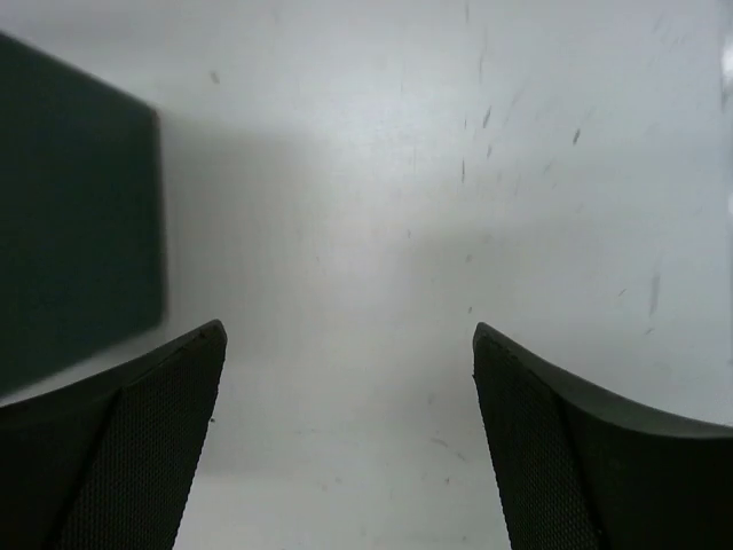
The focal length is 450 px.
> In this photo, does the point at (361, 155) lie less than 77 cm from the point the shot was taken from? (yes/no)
yes
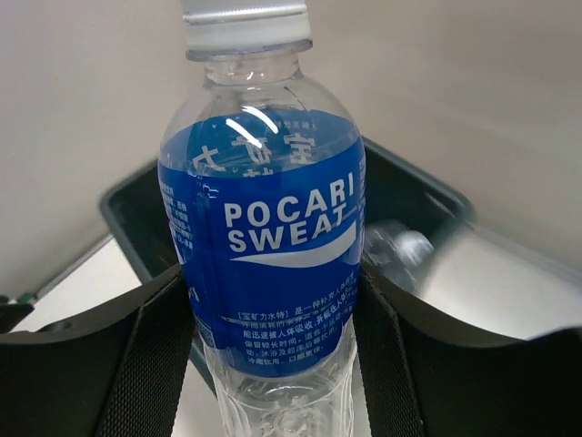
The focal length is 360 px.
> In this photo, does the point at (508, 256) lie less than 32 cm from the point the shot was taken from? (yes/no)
no
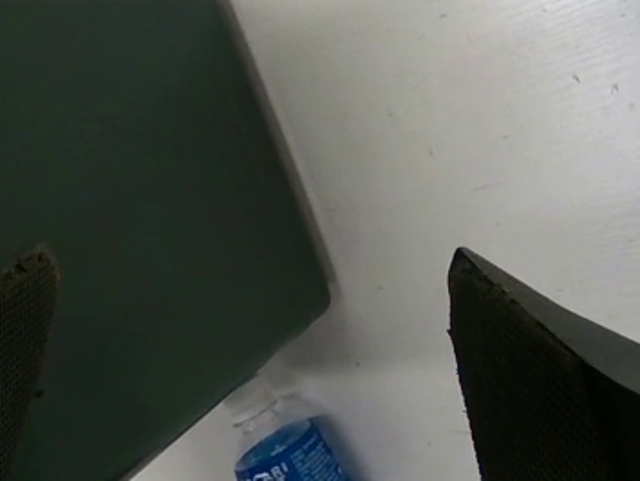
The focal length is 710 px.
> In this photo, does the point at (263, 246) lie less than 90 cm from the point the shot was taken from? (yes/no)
yes
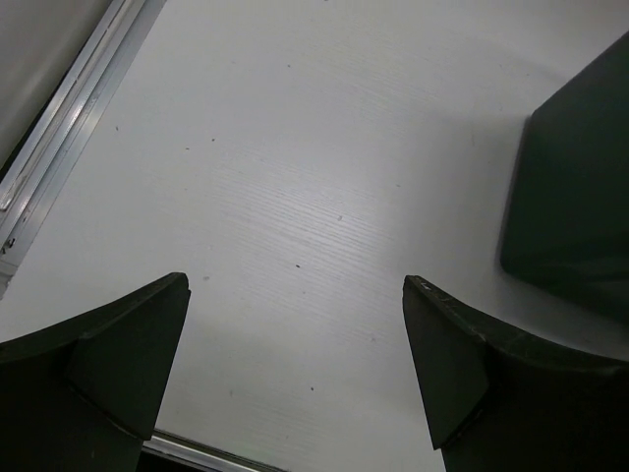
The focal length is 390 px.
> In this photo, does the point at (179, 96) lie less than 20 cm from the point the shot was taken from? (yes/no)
no
